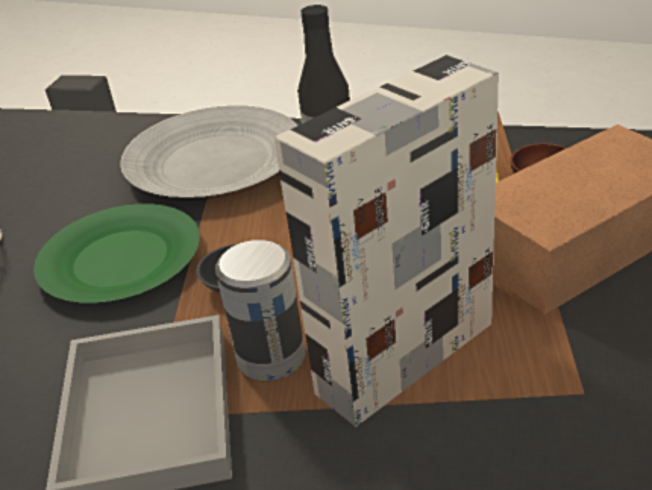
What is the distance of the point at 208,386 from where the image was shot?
0.76 metres

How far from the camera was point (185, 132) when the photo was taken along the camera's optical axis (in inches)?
45.64

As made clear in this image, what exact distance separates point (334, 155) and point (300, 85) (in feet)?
1.30

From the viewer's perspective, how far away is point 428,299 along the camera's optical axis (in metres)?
0.70

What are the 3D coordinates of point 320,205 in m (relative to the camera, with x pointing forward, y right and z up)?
(0.576, -0.003, 0.028)

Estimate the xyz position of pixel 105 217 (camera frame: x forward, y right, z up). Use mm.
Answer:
(995, -267, 33)

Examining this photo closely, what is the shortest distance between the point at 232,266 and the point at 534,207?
1.027 ft

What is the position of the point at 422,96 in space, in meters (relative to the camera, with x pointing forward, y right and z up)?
(0.611, 0.074, 0.113)

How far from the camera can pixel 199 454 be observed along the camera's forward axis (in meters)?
0.69

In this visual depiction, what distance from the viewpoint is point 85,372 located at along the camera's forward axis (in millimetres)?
793

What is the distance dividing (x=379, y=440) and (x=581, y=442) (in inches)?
6.68

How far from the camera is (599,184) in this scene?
0.83m

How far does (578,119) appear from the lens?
9.168 ft

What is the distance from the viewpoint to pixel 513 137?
3.548 feet

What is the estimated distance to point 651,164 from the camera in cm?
84.7

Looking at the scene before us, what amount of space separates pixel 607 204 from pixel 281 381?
1.206ft
